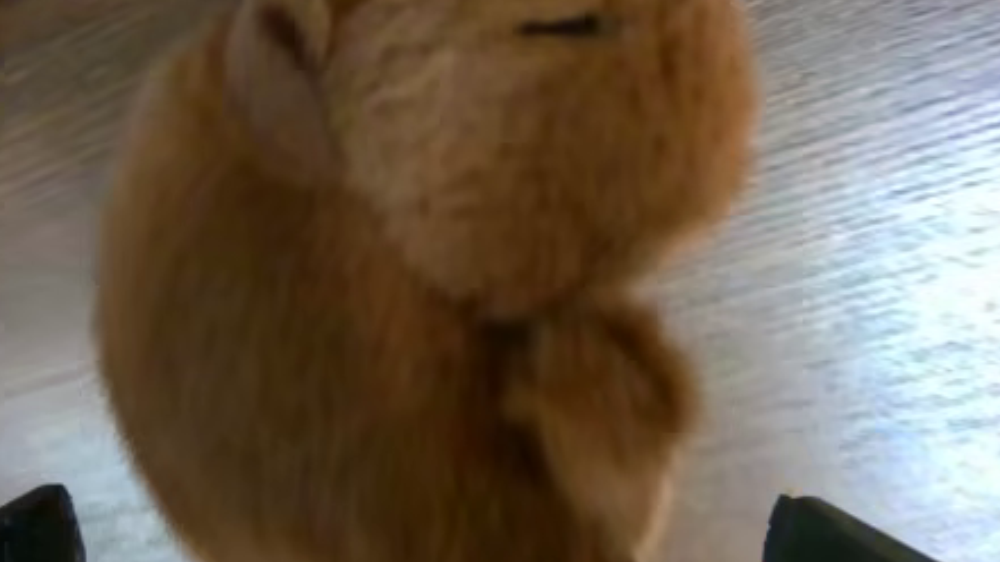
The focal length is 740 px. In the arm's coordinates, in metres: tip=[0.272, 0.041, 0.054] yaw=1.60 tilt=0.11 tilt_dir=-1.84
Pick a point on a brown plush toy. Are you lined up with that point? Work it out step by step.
Brown plush toy: pixel (436, 148)
Going straight down, the gripper lands at: (431, 527)
Error right in the image: about 0.000 m
Error up in the image: about 0.049 m
Image right, in the arm's axes = (cos(yaw), sin(yaw)) = (cos(1.60), sin(1.60)) = (-0.029, 1.000)
Image up, in the arm's axes = (-sin(yaw), cos(yaw)) = (-1.000, -0.029)
Move = error right * image right + error up * image up = 0.000 * (-0.029, 1.000) + 0.049 * (-1.000, -0.029) = (-0.049, -0.001) m
Target = tip + move = (0.272, 0.041) + (-0.049, -0.001) = (0.223, 0.040) m
Distance to move = sqrt((-0.049)^2 + (-0.001)^2) = 0.049 m
Lined up (within 0.02 m)? 0.049 >= 0.02, so no
